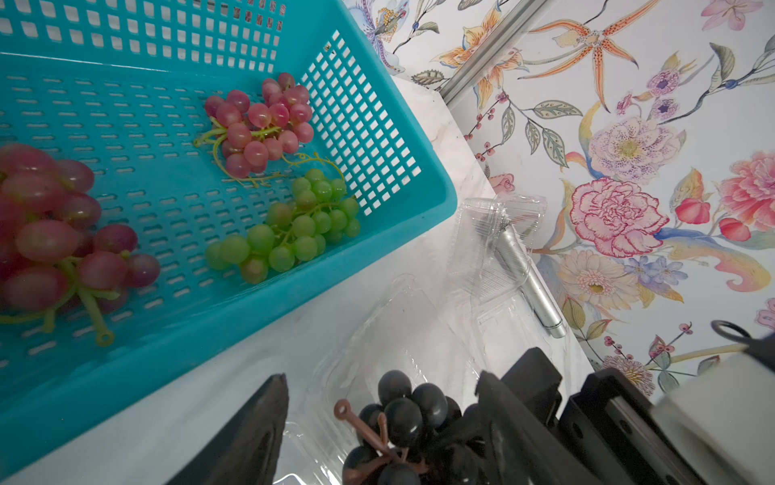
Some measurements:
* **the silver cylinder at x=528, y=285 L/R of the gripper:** right
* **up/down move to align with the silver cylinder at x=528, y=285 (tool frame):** 19 centimetres down
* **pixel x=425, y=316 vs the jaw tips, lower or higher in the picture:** higher
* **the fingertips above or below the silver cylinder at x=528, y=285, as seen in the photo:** below
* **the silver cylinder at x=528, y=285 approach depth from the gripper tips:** 32 centimetres
